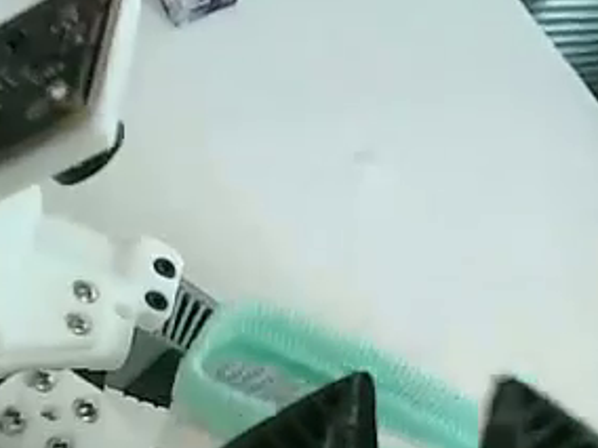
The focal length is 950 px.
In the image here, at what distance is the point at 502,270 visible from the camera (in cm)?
51.0

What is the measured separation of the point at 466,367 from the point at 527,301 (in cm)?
6.2

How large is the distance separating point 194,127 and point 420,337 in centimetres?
16.3

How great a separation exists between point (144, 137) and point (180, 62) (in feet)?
0.209

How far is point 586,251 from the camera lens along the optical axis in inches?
21.16

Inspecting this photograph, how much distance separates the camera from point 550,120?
60.1 cm

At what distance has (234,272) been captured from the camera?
18.08 inches

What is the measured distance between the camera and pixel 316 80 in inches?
22.13

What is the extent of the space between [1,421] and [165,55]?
316 millimetres

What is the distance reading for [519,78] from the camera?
62.0 centimetres

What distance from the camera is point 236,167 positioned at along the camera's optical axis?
0.503 m

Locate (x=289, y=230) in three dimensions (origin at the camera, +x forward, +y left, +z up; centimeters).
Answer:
(48.5, 0.5, -0.3)

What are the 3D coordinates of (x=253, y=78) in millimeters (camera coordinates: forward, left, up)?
(548, 25, 82)

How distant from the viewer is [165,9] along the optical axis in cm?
56.2

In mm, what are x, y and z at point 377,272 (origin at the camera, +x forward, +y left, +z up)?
(485, -40, -25)

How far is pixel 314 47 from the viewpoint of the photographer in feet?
1.907
